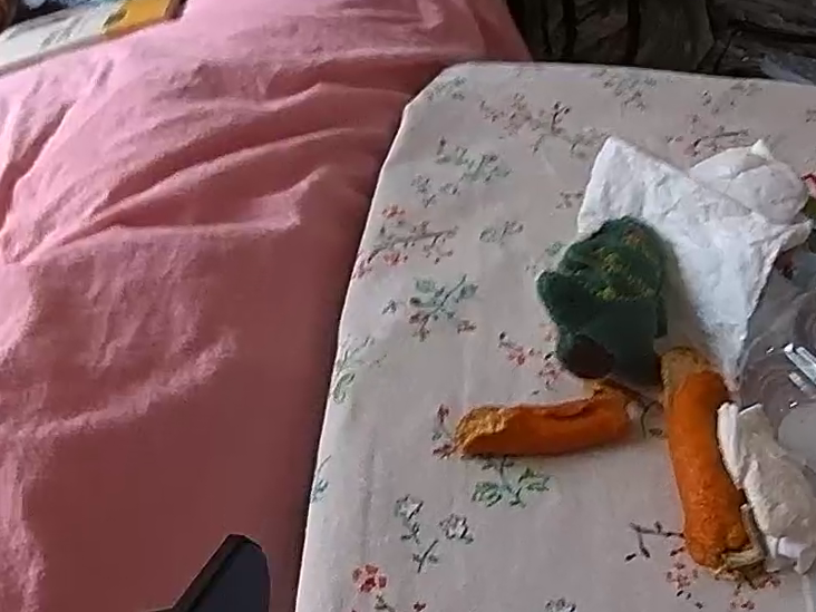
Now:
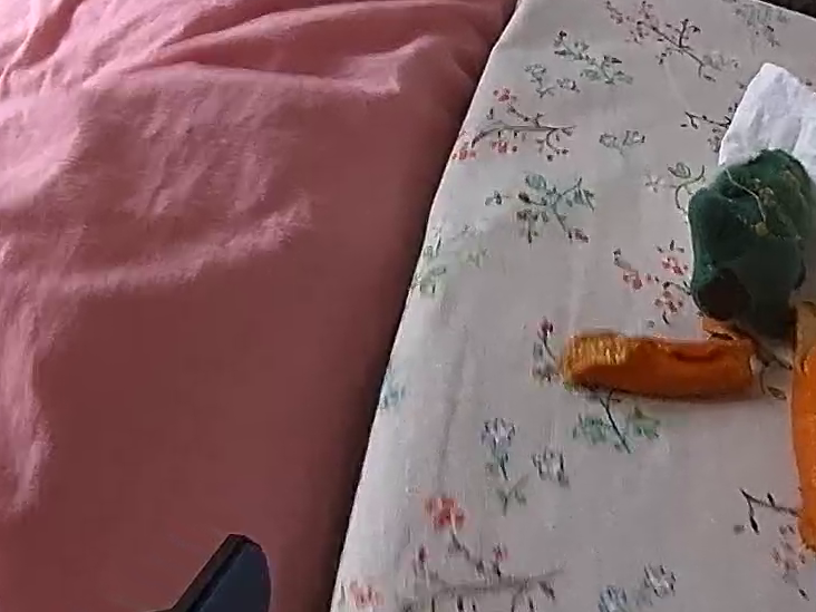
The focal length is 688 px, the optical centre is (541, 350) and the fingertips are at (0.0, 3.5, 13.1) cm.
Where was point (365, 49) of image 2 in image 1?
[267, 190]
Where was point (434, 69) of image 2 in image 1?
[330, 197]
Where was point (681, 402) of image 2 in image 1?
[567, 456]
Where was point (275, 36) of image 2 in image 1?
[186, 191]
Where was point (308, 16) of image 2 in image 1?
[213, 167]
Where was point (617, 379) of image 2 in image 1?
[504, 446]
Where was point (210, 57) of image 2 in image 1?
[133, 219]
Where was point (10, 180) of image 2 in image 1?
out of view
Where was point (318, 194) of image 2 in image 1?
[240, 328]
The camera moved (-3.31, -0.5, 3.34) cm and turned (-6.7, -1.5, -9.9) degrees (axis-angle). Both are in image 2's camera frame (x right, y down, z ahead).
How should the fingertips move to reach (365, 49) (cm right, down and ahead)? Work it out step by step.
In image 1: (267, 190)
Lens distortion: too large to triangulate
Depth by eye ≈ 28.1 cm
Right of the camera ≈ -7.9 cm
Down from the camera ≈ -13.5 cm
From the fingertips = (right, down, depth) - fingertips = (-7.9, -13.5, 28.1) - (0.0, 3.5, 13.1) = (-7.9, -17.0, 15.0) cm
Is that point where the fingertips would close? no
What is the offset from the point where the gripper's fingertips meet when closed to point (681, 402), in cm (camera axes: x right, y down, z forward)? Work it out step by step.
In image 1: (567, 456)
Lens distortion: small
With the camera's turn undone = (567, 456) rotated by (6.7, 1.5, 9.9) degrees = (573, 380)
Parallax in x = 573 - 681 = -108 px
Pixels from centre = 573 - 541 = 32 px
Depth = (focal length * move right - pixels from centre * move ahead) / parallax = (688 * (-3.31) - 32 * 3.34) / (-108) = (-2277.28 - 106.88) / (-108) = -2384.16 / (-108) = 22.1 cm
Right of the camera = (x - centre x) * depth / focal length = (681 - 541) * 22.1 / 688 = 4.5 cm
Down from the camera = (y - centre y) * depth / focal length = (402 - 350) * 22.1 / 688 = 1.7 cm
From the fingertips = (right, down, depth) - fingertips = (4.5, 1.7, 22.1) - (0.0, 3.5, 13.1) = (4.5, -1.8, 9.0) cm
Is that point where the fingertips would close? no
